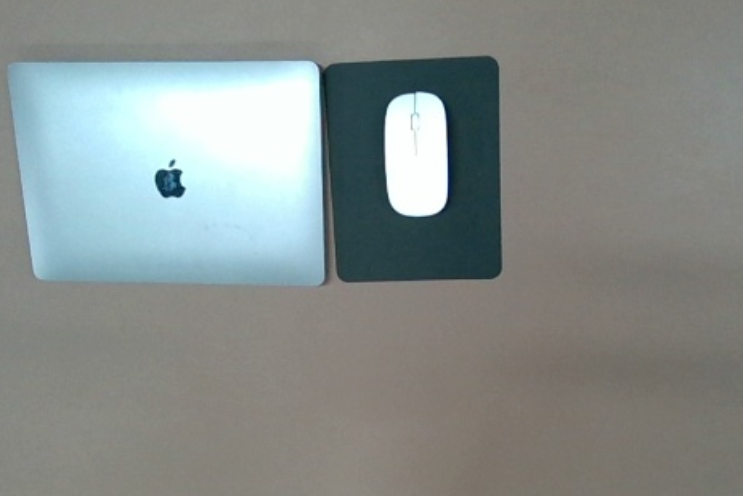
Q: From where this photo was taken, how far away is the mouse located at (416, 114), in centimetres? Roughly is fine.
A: 58 cm
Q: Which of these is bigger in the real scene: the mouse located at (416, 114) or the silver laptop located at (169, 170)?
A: the silver laptop
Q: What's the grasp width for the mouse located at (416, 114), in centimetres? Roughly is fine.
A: 6 cm
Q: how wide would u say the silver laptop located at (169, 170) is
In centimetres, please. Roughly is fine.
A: 21 cm
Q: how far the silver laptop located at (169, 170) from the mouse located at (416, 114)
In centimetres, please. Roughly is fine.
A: 25 cm
